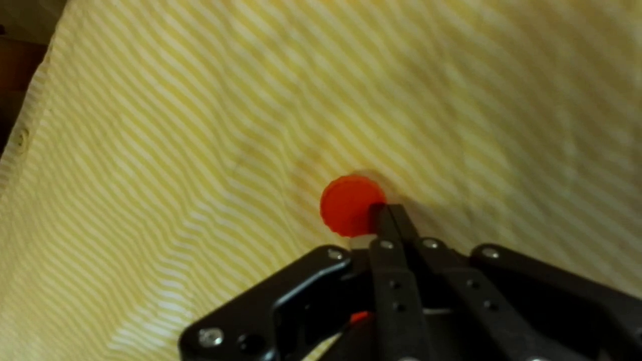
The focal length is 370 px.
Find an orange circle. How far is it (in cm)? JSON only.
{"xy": [353, 193], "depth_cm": 16.8}
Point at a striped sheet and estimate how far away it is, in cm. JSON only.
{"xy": [208, 104], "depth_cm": 20.0}
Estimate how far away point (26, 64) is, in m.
0.259
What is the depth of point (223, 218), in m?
0.211
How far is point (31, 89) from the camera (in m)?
0.256
